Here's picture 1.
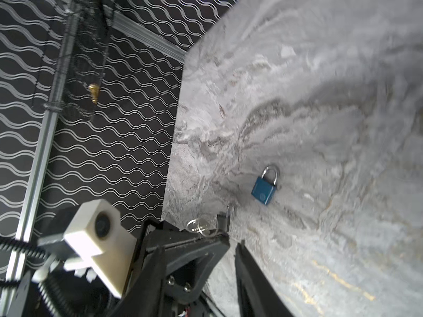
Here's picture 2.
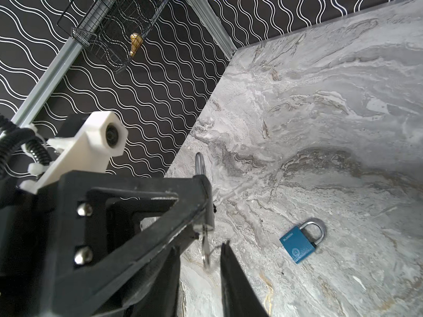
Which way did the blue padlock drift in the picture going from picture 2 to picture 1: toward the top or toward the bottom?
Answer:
Toward the top
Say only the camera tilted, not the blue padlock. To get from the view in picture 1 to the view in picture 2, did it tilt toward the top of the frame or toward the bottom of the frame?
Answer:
Toward the top of the frame
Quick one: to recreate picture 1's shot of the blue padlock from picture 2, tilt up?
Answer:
No
